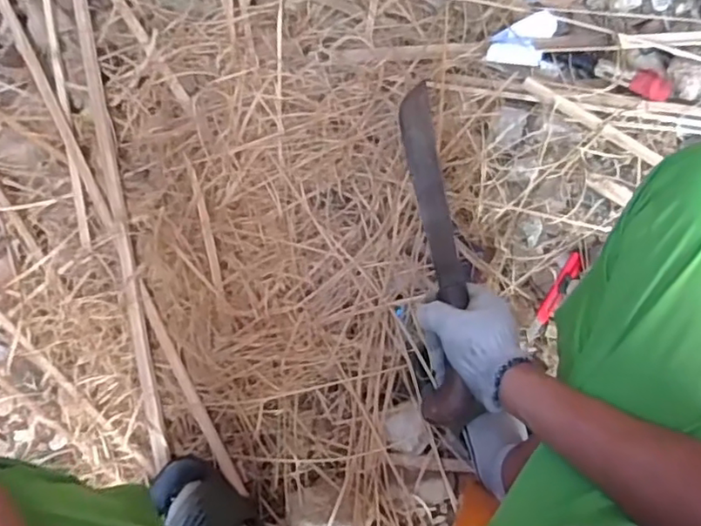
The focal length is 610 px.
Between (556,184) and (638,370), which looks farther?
(556,184)

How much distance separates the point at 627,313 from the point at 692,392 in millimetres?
85

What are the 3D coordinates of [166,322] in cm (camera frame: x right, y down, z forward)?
(-26.7, 8.9, 95.6)

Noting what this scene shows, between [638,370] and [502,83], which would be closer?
[638,370]

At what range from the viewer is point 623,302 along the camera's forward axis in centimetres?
51.9

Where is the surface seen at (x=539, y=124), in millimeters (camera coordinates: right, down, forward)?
(308, -226, 955)

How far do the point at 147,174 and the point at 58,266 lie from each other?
0.19 metres

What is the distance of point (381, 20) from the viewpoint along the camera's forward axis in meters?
1.04

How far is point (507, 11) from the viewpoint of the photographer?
1019 millimetres

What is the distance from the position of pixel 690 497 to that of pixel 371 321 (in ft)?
1.75

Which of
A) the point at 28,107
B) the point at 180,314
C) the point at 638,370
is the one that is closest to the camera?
the point at 638,370

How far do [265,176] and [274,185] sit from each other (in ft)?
0.07

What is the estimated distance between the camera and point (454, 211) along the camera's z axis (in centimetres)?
93.8

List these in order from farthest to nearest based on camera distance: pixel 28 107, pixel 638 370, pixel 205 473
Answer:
pixel 28 107, pixel 205 473, pixel 638 370

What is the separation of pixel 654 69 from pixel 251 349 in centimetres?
80.4

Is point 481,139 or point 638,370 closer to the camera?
point 638,370

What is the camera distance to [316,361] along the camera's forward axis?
0.89 m

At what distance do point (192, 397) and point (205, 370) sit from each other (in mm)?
42

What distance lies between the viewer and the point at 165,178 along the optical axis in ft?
3.29

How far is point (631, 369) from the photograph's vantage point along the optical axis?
1.669 ft

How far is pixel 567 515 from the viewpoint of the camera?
0.52m

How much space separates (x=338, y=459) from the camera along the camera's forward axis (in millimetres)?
870

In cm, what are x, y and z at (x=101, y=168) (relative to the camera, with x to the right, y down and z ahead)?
(-38.3, -14.8, 102.3)
